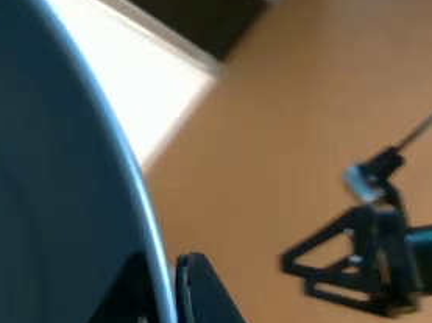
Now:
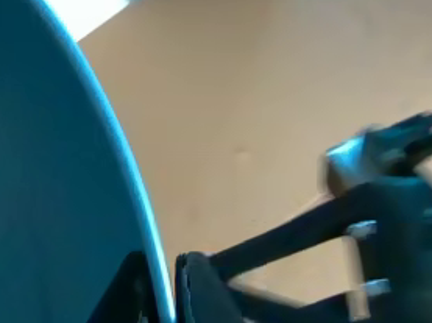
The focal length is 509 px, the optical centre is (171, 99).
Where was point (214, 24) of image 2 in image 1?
[282, 74]
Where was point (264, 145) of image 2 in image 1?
[344, 155]
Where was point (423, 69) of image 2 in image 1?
out of view
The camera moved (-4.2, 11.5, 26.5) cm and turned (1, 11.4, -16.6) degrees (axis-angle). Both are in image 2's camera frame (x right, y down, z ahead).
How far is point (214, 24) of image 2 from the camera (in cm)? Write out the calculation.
Same point in image 1: (282, 74)
Lens distortion: small
Corrected for the turn = (282, 74) rotated by (-1, -11.4, 16.6) degrees = (182, 101)
Disparity in y = 101 − 24 = 77 px
Pixels from centre = 101 − 99 = 2 px
Depth = (focal length × move down − pixels from centre × move ahead) / disparity = (509 × 11.5 − 2 × 26.5) / 77 = (5853.5 − 53) / 77 = 5800.5 / 77 = 75.3 cm
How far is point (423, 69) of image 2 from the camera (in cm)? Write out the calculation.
Same point in image 1: out of view, so can't triangulate
Depth by eye ≈ 69.6 cm
